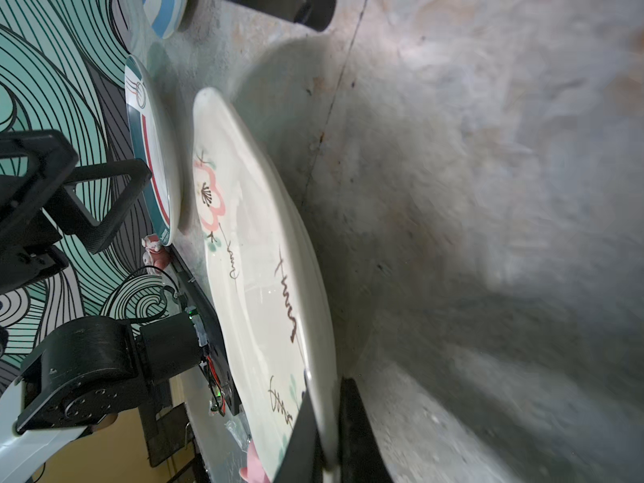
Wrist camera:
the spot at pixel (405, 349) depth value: 10.2 centimetres
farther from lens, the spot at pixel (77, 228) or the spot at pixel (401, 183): The spot at pixel (77, 228)
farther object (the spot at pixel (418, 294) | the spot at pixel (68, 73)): The spot at pixel (68, 73)
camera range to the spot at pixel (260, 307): 16.3 centimetres
